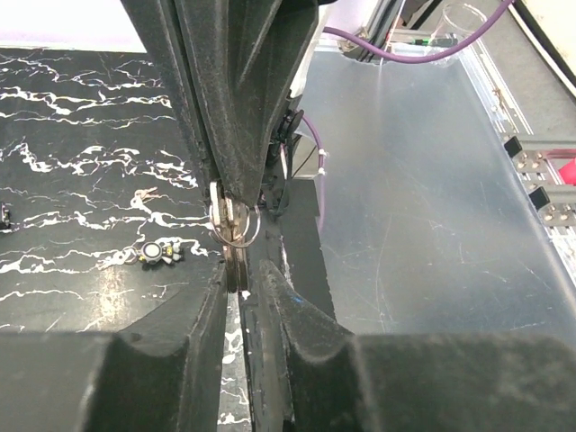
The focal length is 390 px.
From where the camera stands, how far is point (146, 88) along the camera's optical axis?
625 mm

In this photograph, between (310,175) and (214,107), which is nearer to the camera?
(214,107)

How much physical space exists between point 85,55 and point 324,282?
0.545m

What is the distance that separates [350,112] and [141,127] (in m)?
0.360

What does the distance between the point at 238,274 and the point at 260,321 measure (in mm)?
366

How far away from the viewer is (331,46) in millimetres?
784

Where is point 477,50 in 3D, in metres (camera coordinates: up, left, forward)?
(0.356, -0.405, 0.881)

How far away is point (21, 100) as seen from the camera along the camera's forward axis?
557 mm

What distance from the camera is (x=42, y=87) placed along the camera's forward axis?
57.8 cm

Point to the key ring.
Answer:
[235, 225]

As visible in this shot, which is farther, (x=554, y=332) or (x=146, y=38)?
(x=554, y=332)

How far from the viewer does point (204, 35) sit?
10.5 centimetres

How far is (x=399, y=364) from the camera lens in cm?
3.3

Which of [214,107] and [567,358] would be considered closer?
[567,358]

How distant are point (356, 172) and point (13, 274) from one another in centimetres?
50.5

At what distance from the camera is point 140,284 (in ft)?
1.538

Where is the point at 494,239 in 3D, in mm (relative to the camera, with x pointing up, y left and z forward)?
(-37, -318, 636)

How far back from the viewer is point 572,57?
2.391m
